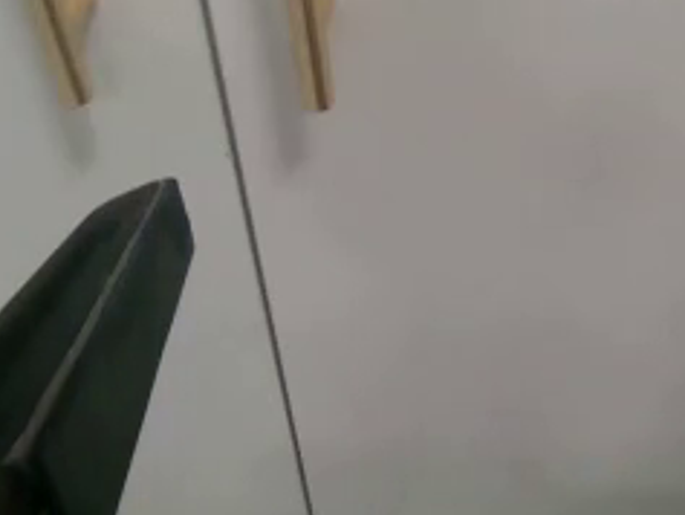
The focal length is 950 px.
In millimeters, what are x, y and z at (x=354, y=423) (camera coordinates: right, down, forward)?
(7, 75, 434)

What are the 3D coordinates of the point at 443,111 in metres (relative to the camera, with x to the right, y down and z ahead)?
(0.034, -0.048, 0.308)

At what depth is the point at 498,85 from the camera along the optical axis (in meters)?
0.30

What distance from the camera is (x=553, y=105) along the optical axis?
0.30m

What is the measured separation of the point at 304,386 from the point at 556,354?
0.11 m

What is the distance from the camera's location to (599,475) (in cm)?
44.1

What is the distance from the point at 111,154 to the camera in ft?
1.11

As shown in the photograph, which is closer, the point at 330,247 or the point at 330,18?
the point at 330,18

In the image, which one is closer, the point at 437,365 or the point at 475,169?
the point at 475,169

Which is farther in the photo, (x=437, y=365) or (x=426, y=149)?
(x=437, y=365)

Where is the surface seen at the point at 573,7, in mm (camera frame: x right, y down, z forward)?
(70, -75, 275)

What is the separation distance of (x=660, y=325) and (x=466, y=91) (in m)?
0.14

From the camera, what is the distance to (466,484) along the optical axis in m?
0.46

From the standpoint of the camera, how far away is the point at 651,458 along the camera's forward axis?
1.402 ft

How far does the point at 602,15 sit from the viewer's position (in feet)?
0.90

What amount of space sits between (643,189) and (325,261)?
0.399 feet

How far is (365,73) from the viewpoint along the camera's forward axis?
11.88 inches

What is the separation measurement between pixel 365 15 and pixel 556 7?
5.8 cm

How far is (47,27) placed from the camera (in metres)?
0.30

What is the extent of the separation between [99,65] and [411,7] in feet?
0.34

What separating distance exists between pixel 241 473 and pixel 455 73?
0.25 meters
